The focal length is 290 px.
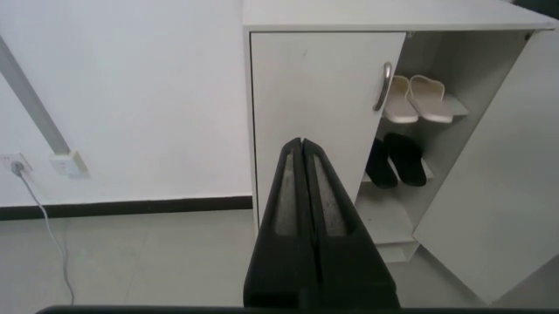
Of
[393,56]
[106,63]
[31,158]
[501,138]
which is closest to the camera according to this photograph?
[393,56]

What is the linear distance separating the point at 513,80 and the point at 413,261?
0.707m

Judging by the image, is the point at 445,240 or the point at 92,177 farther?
the point at 92,177

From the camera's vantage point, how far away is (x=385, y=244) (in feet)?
3.356

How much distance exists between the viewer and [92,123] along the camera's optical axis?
85.6 centimetres

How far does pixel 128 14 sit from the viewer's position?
2.211ft

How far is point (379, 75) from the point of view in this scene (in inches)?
19.95

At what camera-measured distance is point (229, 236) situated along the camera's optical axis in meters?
1.068

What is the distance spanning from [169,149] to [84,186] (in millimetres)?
365

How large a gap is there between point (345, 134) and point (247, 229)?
64.4 cm

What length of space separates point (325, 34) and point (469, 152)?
19.02 inches

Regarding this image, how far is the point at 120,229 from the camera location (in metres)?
1.075

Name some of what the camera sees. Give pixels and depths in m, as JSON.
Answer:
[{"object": "closed door", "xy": [319, 104], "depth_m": 0.528}]

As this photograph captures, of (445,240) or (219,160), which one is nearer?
(445,240)

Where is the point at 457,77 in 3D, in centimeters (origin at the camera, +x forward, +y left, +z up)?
(72.2, -45.5, 21.2)

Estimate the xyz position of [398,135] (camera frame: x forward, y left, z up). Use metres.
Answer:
(0.920, -0.389, 0.080)

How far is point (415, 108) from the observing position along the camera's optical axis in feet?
2.197

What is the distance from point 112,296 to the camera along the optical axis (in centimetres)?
91.8
